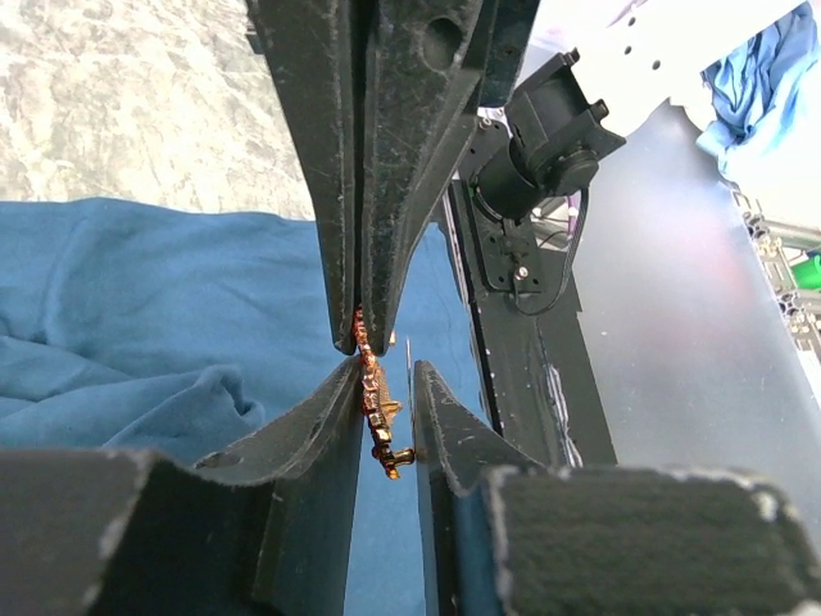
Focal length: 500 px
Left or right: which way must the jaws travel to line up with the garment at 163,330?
Left, I think.

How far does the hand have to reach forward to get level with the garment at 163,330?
The garment at 163,330 is 109 mm ahead.

